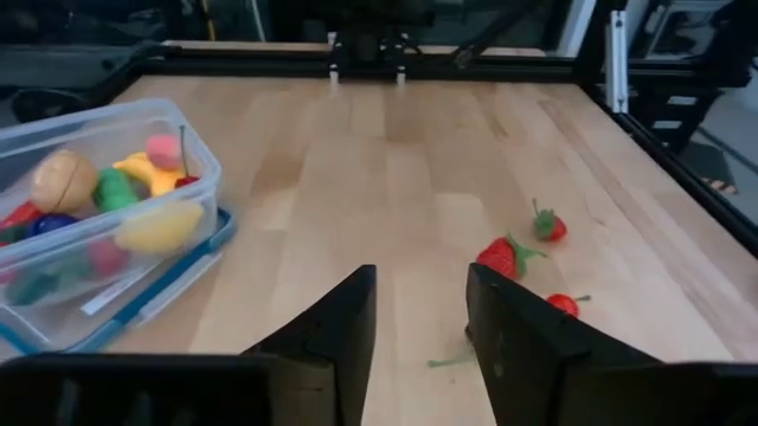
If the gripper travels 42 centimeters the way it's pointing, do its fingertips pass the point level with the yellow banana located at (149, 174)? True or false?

true

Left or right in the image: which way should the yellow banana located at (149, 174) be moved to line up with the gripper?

right

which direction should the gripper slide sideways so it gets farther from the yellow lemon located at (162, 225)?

right

